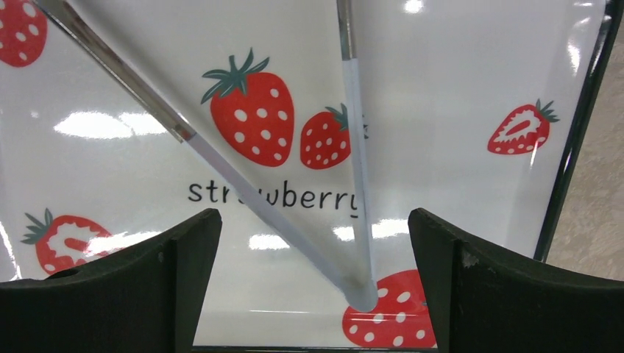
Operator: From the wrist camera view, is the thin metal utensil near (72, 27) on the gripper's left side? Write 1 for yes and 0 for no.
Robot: 1
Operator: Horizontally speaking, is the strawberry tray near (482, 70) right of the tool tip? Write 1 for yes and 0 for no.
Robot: 1
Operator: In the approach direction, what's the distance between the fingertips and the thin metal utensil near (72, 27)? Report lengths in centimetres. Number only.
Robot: 8.2
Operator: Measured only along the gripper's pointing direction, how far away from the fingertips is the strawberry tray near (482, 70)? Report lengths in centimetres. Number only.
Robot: 8.8
